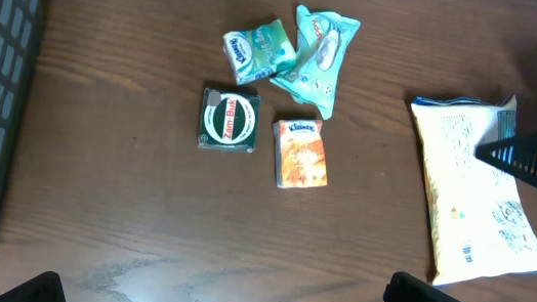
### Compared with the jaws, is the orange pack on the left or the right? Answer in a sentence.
With respect to the fingers, the orange pack is located on the right.

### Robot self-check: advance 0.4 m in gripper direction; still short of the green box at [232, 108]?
nope

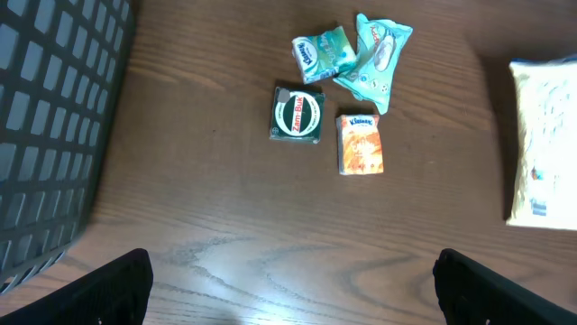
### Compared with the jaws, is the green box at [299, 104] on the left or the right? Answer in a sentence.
With respect to the fingers, the green box is located on the right.

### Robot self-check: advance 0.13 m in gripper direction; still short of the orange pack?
yep

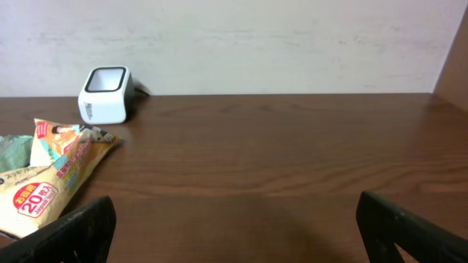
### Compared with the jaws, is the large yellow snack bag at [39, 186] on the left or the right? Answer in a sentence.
With respect to the fingers, the large yellow snack bag is located on the left.

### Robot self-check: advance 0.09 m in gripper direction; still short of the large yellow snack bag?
yep

